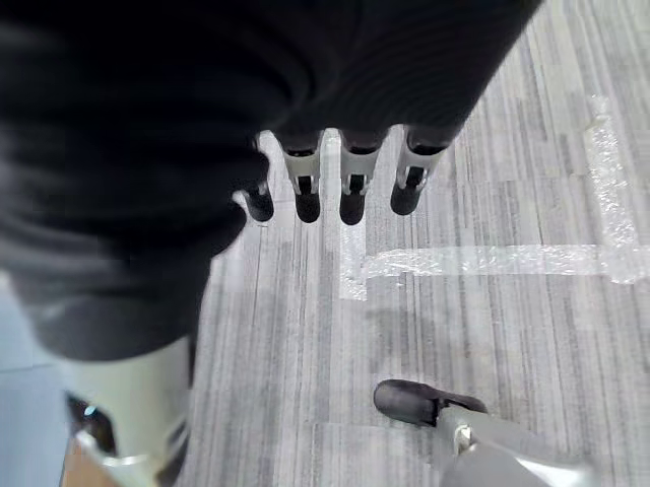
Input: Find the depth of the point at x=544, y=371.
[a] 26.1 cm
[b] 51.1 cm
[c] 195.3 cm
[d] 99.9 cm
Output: [b]
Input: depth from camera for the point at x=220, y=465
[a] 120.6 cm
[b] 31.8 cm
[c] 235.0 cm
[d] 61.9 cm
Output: [d]
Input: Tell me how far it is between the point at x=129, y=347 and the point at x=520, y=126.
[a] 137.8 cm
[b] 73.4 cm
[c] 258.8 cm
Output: [b]
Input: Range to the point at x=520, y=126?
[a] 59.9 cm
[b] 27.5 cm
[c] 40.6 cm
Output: [a]
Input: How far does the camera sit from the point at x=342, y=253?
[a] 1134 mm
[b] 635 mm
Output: [b]
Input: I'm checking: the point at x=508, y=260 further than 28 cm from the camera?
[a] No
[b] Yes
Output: [b]
